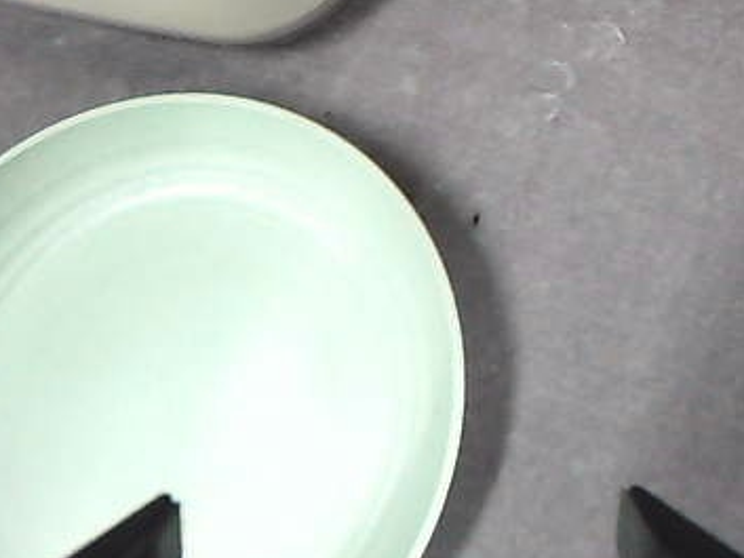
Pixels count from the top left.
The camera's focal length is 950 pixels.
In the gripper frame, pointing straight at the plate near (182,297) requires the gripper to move down.
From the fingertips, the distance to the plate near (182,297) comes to 8.3 in.
